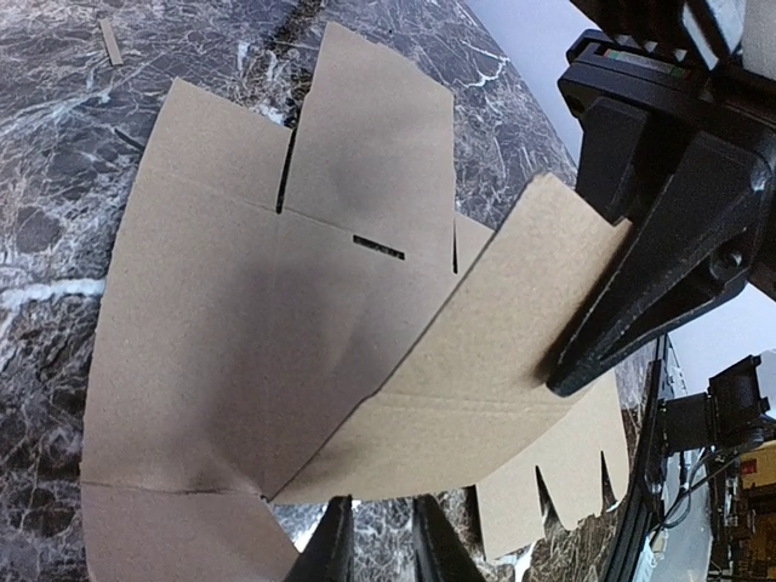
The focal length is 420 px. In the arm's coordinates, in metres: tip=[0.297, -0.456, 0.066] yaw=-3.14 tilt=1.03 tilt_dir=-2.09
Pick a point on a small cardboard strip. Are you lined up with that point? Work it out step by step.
Small cardboard strip: at (110, 40)
Spot straight below the gripper: (308, 502)
Offset right in the image: about -0.110 m
Offset up in the image: about 0.162 m
Image right, in the arm's axes = (cos(yaw), sin(yaw)) = (cos(-3.14), sin(-3.14)) = (-1.000, -0.002)
Image up, in the arm's axes = (-sin(yaw), cos(yaw)) = (0.002, -1.000)
Move = offset right * image right + offset up * image up = -0.110 * (-1.000, -0.002) + 0.162 * (0.002, -1.000) = (0.110, -0.162) m
Goal = tip + move = (0.297, -0.456) + (0.110, -0.162) = (0.407, -0.618) m
Length of the move = sqrt(0.110^2 + (-0.162)^2) = 0.196 m
Lined up (within 0.02 m)? 0.196 >= 0.02, so no
